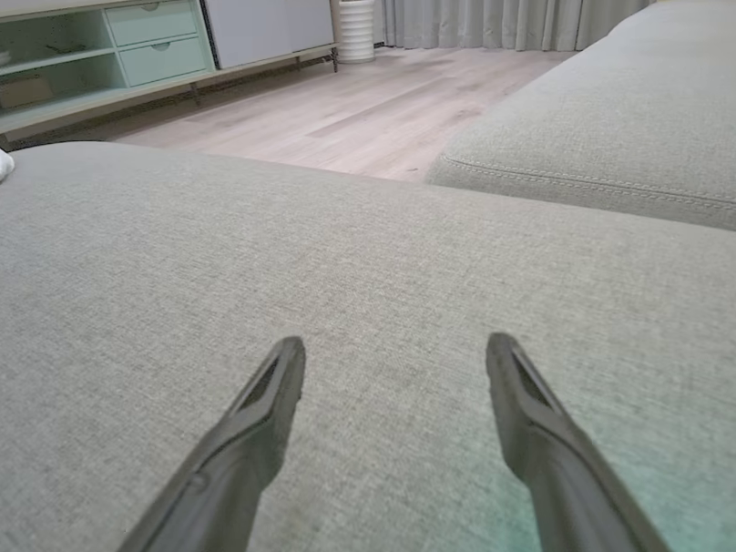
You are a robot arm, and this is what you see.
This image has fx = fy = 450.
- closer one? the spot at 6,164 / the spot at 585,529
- the spot at 585,529
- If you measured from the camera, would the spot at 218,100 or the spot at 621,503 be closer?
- the spot at 621,503
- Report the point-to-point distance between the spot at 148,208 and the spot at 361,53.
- 3.253 m
